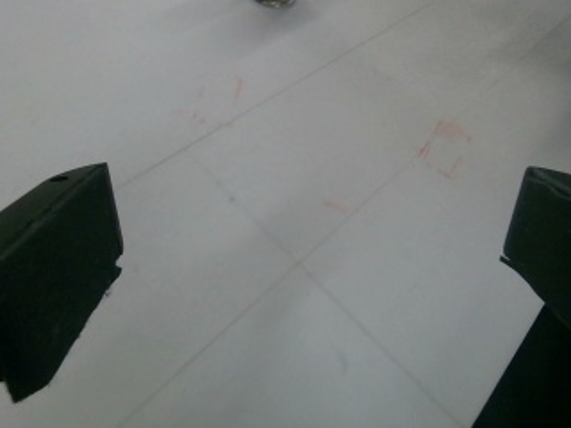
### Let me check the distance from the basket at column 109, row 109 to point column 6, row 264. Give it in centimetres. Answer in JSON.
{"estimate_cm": null}

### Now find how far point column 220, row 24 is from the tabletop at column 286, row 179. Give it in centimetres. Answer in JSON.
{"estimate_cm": 13.9}

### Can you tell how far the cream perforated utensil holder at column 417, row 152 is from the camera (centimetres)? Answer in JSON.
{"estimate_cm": null}

